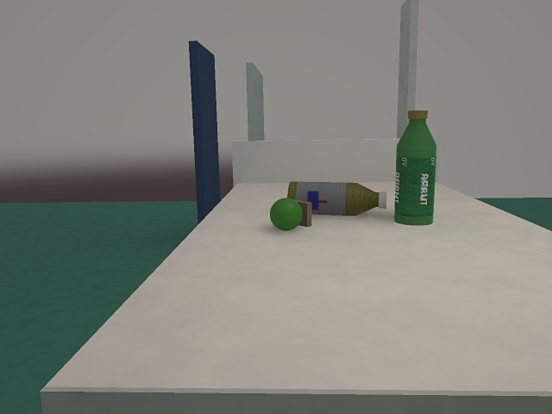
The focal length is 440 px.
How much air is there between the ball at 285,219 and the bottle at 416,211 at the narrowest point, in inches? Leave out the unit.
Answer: 6.4
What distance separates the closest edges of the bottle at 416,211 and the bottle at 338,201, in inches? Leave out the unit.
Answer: 0.7
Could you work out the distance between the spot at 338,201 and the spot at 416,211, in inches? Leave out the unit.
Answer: 5.2
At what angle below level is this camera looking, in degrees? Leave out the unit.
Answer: 11
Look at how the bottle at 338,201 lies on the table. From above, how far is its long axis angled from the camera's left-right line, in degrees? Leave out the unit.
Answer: 15
